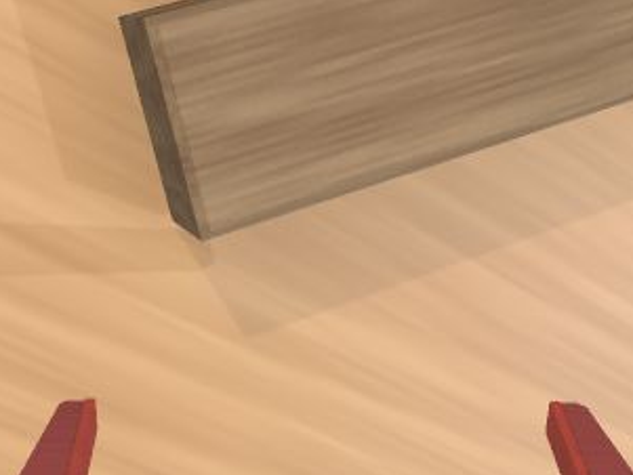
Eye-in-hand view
Does the block at (404, 55) fall at a range of less than 0.2 m from the camera?
Yes
Which one is closer to the lens, the point at (129, 101) or the point at (413, 412), in this image?
Going with the point at (129, 101).
Looking at this photo, is the point at (501, 446) or the point at (83, 293) farther from where the picture was taken?
Looks like the point at (501, 446).
Distance from camera to the point at (268, 7): does it exceed 0.3 m?
No
